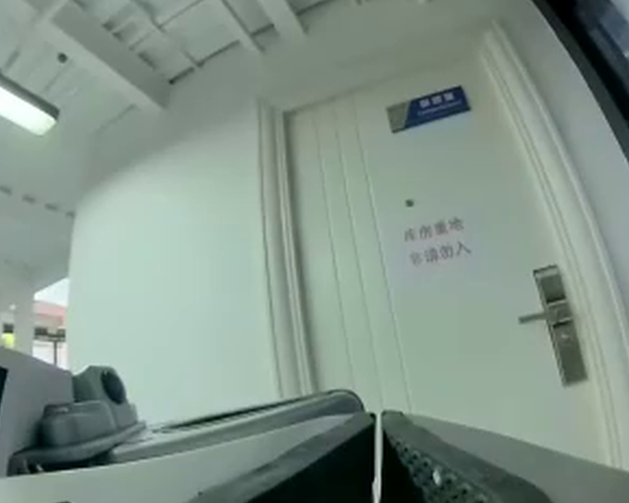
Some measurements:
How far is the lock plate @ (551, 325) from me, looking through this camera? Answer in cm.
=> roughly 72.6 cm
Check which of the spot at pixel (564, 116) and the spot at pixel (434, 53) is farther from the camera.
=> the spot at pixel (434, 53)
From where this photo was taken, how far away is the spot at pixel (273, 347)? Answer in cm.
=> roughly 99.5 cm
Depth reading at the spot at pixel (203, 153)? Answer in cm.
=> roughly 141.9 cm
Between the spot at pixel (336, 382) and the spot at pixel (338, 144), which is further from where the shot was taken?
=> the spot at pixel (338, 144)
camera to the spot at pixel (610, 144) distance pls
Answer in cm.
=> roughly 74.6 cm
